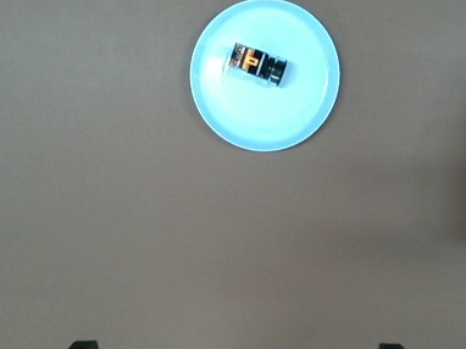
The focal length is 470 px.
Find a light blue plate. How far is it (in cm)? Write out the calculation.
Location: (258, 115)
Endpoints: (211, 127), (318, 21)
Size in pixels = √((318 - 211)² + (127 - 21)²) = 151 px
Actual size ≈ 18.4 cm
Depth = focal length · actual size / size in pixels = 470 · 18.4 / 151 = 57.3 cm
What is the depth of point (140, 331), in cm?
66.6
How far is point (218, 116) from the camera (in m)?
0.602
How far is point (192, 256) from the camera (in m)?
0.646
